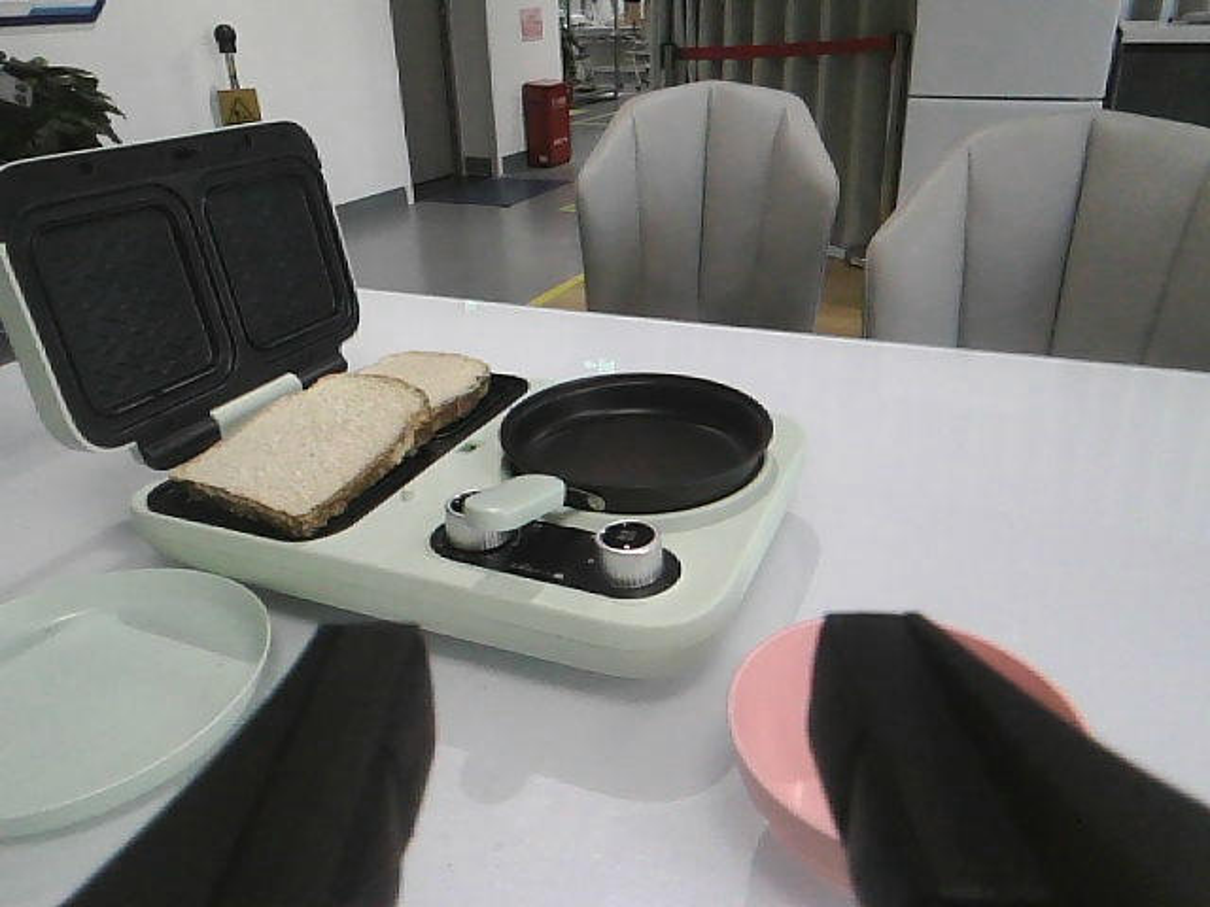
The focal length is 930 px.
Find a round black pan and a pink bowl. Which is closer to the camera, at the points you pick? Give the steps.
Round black pan: at (649, 443), depth ≈ 58.5 cm
Pink bowl: at (770, 688), depth ≈ 38.8 cm
Depths: 38.8 < 58.5
Closer to the camera: pink bowl
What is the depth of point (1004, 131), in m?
1.253
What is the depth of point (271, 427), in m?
0.565
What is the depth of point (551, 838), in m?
0.382
